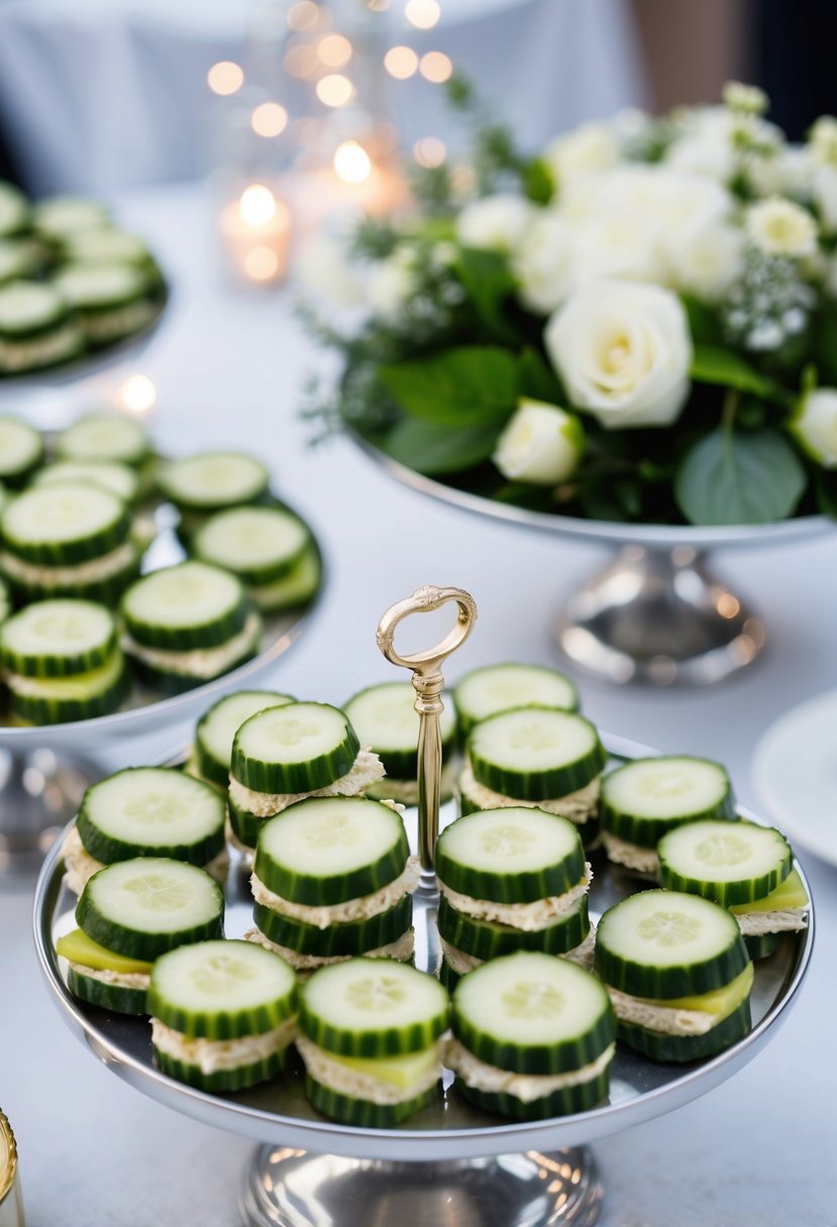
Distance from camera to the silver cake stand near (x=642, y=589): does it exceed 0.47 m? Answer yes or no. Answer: Yes
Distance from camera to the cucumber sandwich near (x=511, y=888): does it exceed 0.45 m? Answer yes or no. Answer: Yes
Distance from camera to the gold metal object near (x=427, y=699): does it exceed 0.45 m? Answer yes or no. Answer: Yes
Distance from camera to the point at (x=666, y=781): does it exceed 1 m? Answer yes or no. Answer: No
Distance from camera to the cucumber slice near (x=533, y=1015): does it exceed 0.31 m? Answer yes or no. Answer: Yes
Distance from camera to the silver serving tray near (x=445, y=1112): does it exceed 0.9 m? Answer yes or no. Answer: No
